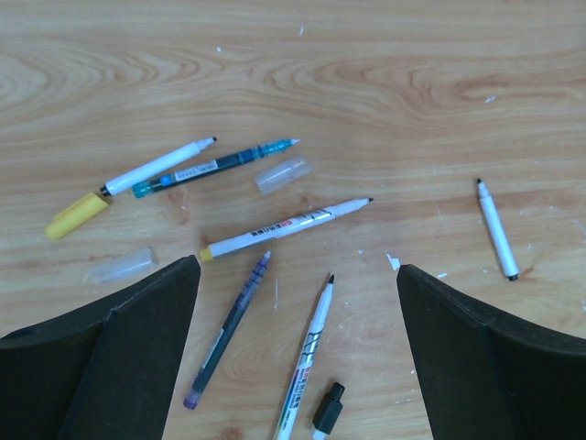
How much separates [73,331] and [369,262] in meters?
0.224

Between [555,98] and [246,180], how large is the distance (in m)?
0.274

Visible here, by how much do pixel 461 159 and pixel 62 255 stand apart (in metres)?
0.307

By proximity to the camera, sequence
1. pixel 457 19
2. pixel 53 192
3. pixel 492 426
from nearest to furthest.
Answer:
1. pixel 492 426
2. pixel 53 192
3. pixel 457 19

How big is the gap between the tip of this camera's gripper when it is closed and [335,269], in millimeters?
125

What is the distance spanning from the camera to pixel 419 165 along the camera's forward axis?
0.284 meters

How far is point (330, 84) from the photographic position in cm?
27.5

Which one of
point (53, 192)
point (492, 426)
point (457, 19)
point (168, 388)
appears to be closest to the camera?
point (492, 426)

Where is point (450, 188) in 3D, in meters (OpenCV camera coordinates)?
(0.122, -0.028, 0.287)

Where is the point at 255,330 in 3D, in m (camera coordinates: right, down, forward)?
(-0.031, 0.078, 0.260)

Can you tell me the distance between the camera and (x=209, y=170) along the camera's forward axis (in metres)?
0.250

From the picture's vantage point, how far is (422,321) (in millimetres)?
116

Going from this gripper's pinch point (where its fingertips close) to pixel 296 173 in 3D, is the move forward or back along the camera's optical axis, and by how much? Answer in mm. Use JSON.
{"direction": "forward", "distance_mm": 114}

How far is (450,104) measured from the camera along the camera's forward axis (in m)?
0.290

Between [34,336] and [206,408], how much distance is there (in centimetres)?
21.2

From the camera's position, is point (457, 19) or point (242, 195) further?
point (457, 19)

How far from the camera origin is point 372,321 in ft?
0.896

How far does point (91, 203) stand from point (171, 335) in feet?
0.527

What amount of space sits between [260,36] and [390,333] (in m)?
0.247

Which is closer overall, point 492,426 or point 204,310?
point 492,426

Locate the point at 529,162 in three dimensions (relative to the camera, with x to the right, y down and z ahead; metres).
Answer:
(0.195, -0.051, 0.299)

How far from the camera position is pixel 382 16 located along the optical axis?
11.17 inches

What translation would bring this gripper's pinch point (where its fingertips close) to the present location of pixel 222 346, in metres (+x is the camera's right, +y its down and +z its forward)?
(-0.053, 0.067, 0.099)

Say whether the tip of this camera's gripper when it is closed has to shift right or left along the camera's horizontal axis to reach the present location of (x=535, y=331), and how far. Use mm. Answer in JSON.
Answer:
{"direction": "right", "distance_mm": 53}

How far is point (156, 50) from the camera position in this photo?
25.6 centimetres

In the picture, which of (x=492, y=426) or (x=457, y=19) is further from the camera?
(x=457, y=19)

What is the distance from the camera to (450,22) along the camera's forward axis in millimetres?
293
